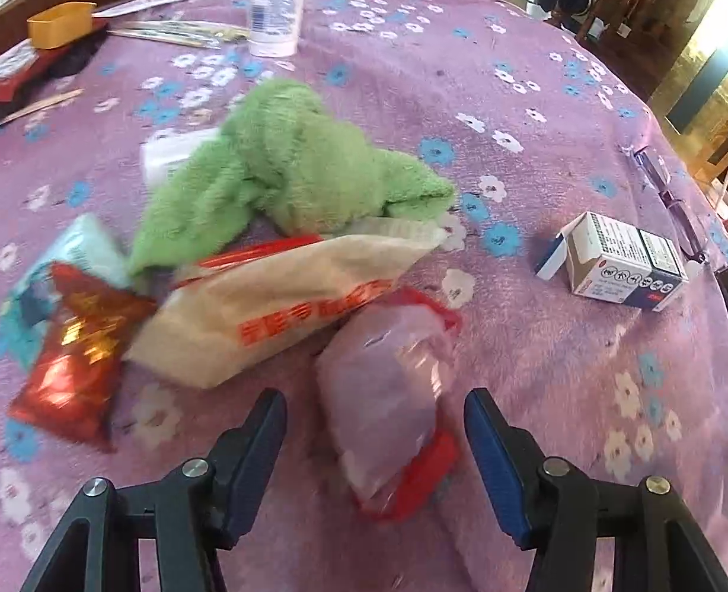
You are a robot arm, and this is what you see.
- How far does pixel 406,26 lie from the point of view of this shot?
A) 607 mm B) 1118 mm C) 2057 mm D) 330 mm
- D) 330 mm
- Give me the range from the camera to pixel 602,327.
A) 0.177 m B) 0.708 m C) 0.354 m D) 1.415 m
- A) 0.177 m
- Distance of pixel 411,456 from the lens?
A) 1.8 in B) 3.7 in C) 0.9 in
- B) 3.7 in
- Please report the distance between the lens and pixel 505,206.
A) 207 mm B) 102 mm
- A) 207 mm
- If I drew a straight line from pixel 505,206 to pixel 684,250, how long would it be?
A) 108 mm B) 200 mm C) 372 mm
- B) 200 mm
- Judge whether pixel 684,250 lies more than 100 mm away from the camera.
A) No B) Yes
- B) Yes
